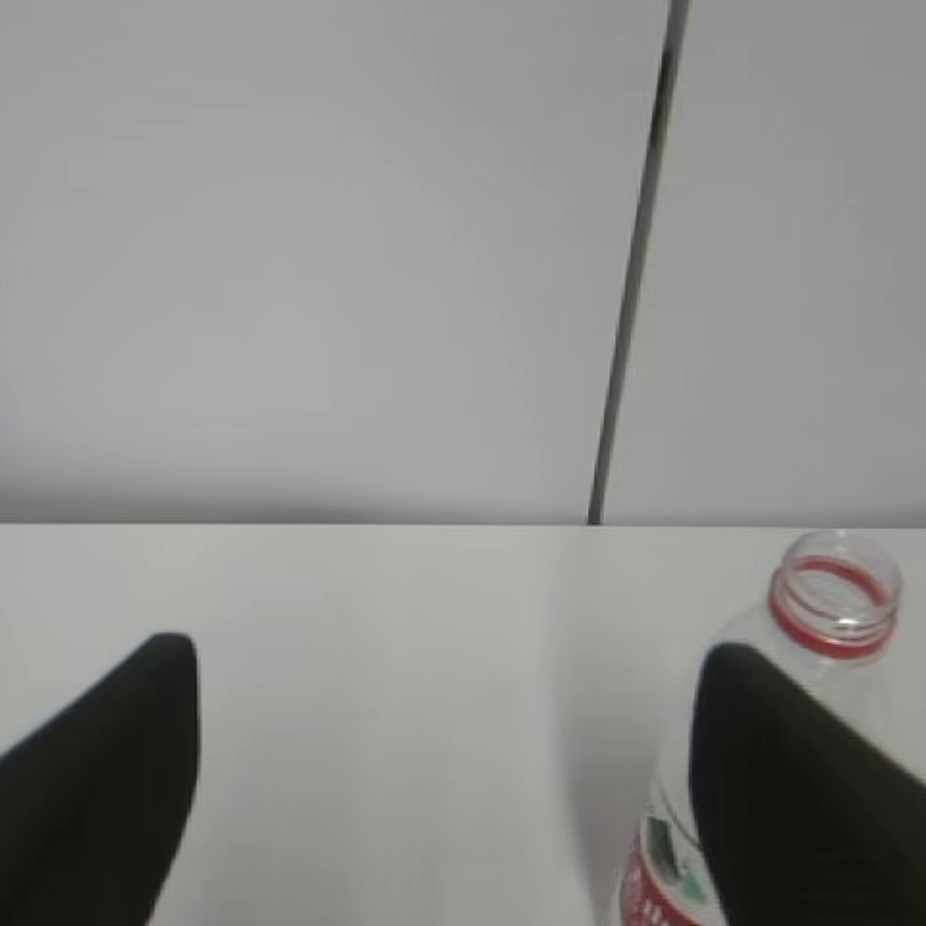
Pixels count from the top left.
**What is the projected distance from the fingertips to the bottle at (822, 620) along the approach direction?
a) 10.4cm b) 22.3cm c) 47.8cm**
a

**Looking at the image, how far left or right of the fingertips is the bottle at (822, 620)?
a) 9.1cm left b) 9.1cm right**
b

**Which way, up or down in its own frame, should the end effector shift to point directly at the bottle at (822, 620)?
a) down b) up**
a

